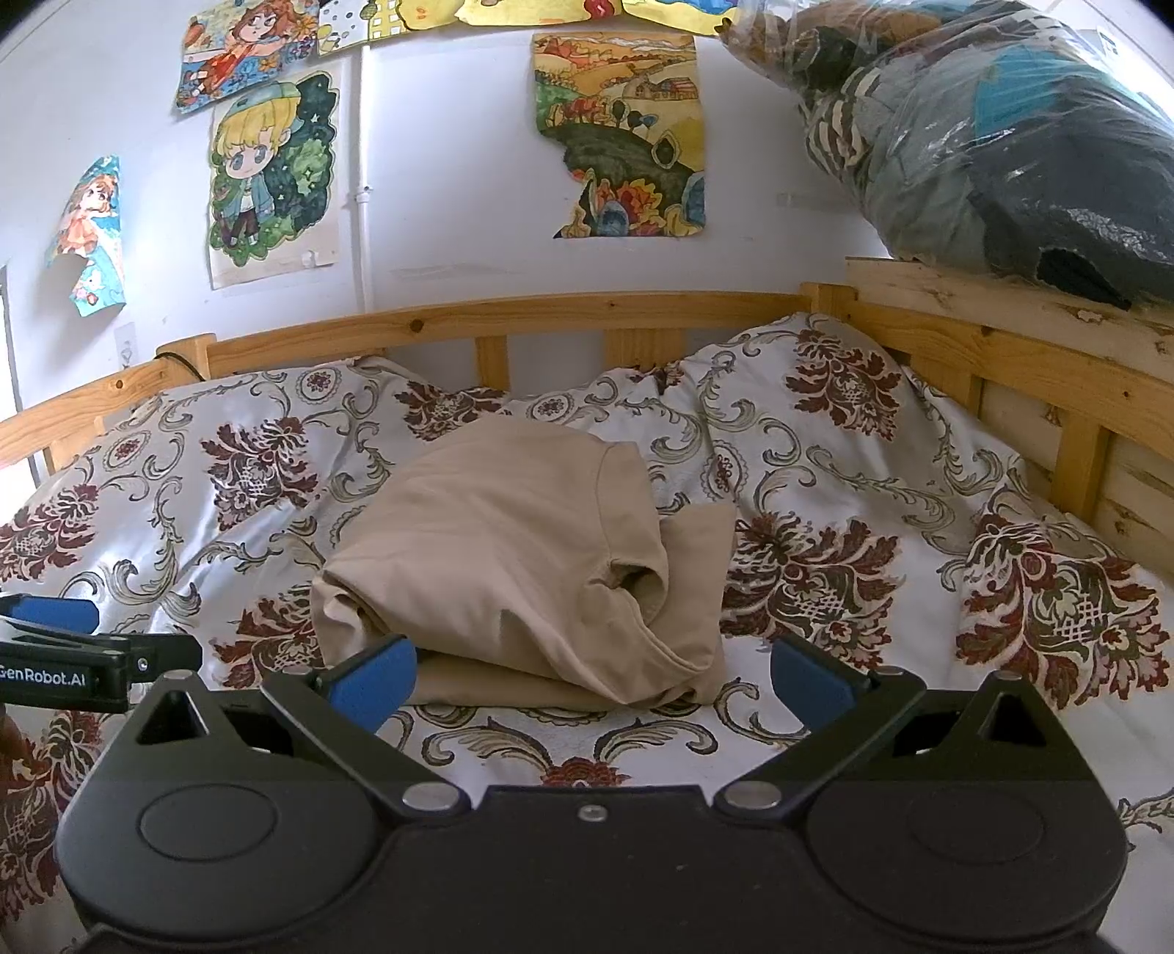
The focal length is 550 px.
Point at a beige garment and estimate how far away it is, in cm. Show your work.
Pixel: (519, 551)
Edge pixels: (333, 554), (726, 569)
Span in the image = √((726 − 333)² + (569 − 554)²) = 393 px
Physical span ≈ 25.1 cm
Depth = focal length × physical span / span in the image = 550 × 25.1 / 393 = 35.1 cm
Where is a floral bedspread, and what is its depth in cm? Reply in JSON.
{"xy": [894, 538], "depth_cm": 38.6}
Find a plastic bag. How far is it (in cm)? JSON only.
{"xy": [976, 127], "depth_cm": 33.6}
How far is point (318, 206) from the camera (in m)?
0.724
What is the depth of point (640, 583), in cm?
35.9
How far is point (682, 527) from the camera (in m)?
0.387
